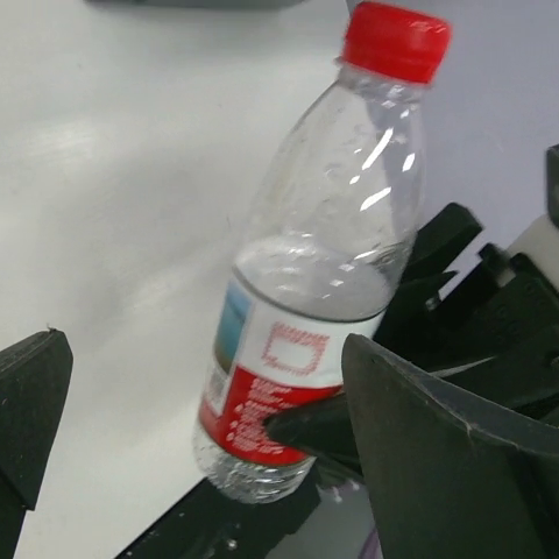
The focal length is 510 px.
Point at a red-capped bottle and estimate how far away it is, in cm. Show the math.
Pixel: (320, 259)
Endpoints: (248, 226), (398, 282)
Size in pixels = sqrt((398 - 248)^2 + (282 - 226)^2) = 160 px
True size: about 6.4 cm
Depth = focal length * true size / size in pixels = 510 * 6.4 / 160 = 20.4 cm
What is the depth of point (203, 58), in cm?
47.7
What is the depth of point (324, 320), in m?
0.194
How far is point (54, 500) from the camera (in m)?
0.387
